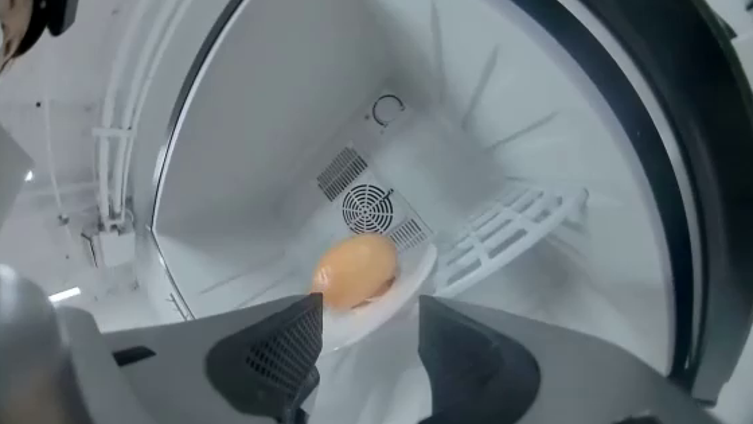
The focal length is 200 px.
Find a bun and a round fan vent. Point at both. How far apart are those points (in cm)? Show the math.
Bun: pixel (358, 269), depth ≈ 17.6 cm
Round fan vent: pixel (371, 209), depth ≈ 30.5 cm
Difference in the image plane ≈ 4.7 cm
Depth difference = 30.5 - 17.6 = 12.9 cm
Straight-line distance = √(difference in the image plane² + depth difference²) = √(4.7² + 12.9²) = 13.7 cm
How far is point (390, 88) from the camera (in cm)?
27.5
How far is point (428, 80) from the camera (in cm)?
19.2
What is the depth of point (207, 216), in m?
0.258
